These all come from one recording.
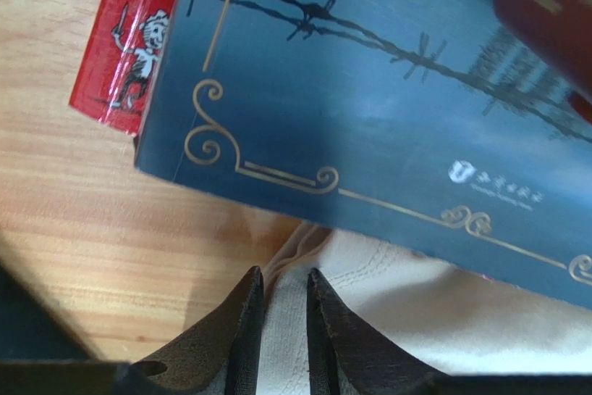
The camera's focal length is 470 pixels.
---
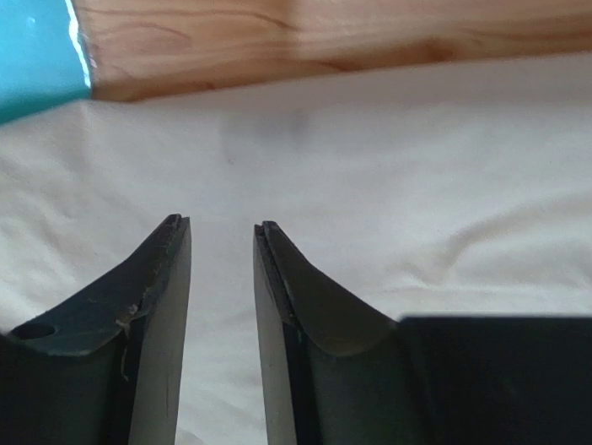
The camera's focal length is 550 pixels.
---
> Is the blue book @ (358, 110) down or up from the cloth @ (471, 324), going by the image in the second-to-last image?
Up
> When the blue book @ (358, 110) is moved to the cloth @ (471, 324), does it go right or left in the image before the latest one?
Right
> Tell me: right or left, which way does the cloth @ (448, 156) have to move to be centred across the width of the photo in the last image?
Left
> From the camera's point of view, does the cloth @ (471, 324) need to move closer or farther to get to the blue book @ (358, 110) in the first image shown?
Closer
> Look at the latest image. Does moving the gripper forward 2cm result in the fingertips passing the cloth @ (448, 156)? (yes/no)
No
